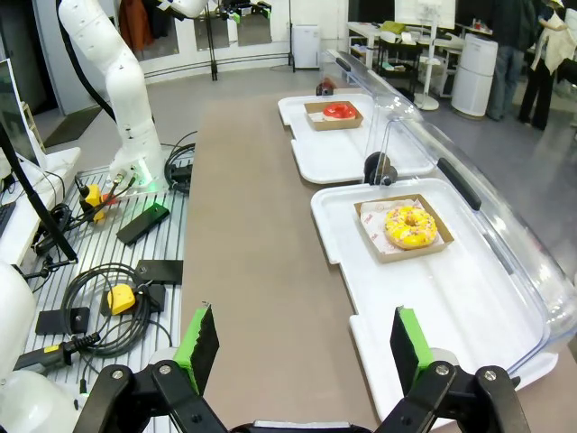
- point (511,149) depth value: 2.518 m
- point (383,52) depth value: 2.801 m
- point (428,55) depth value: 2.806 m
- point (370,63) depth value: 2.945 m
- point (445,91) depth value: 3.394 m
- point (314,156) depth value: 0.752 m
